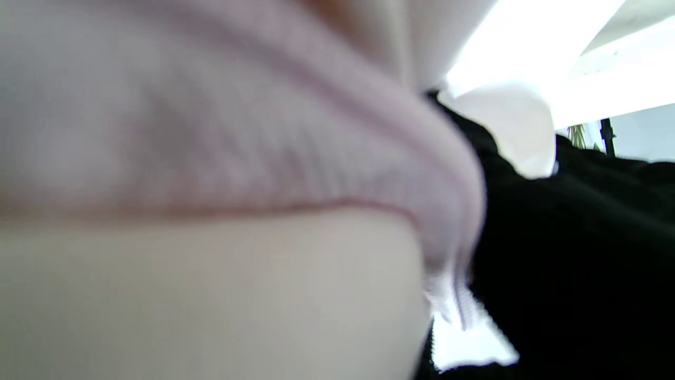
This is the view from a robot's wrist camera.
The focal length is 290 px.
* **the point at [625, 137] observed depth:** 856 mm
